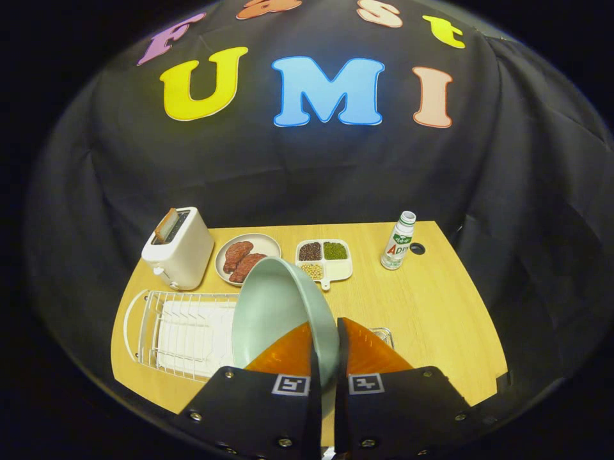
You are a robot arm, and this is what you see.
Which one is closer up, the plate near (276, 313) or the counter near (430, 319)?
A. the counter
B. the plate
B
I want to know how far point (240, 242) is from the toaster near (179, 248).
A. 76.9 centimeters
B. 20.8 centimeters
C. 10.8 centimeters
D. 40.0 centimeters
B
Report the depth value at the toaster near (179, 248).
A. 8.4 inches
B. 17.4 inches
B
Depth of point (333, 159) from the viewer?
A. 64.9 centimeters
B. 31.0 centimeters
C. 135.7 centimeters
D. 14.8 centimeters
A
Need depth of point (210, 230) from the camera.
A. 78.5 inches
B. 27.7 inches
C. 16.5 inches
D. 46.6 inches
B
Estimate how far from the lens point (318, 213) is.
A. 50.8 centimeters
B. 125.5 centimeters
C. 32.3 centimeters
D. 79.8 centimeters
D
